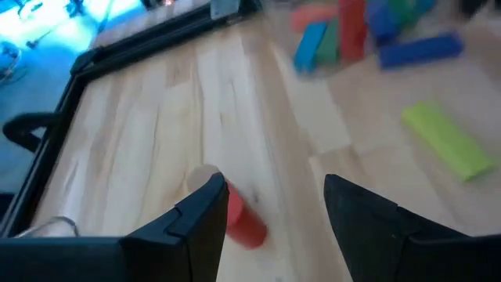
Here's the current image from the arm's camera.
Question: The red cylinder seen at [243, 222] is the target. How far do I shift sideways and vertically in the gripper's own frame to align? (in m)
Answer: It's 0.017 m to the left and 0.062 m down.

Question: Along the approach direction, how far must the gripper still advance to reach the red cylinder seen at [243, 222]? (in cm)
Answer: 5.9 cm along the approach axis.

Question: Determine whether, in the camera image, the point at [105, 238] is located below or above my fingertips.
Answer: The point at [105, 238] appears below the fingertips in the camera image.

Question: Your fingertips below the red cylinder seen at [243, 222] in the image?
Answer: No.

